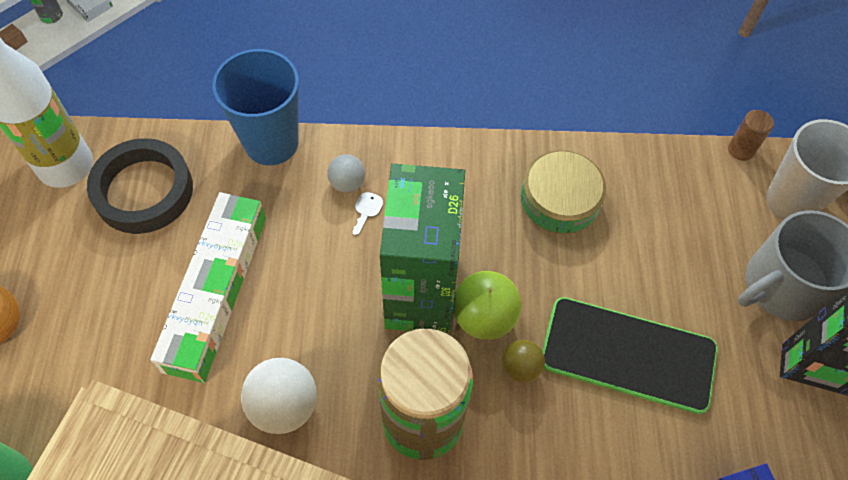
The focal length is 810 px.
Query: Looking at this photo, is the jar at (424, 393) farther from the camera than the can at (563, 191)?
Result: No.
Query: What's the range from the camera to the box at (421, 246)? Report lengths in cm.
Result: 64.9
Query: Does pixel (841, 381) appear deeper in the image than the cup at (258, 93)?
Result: No.
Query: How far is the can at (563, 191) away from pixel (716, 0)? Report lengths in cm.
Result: 135.9
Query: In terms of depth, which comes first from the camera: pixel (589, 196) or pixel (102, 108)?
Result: pixel (589, 196)
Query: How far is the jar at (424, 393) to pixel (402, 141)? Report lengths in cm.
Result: 36.1
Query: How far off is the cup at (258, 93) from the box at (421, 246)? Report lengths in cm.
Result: 31.6
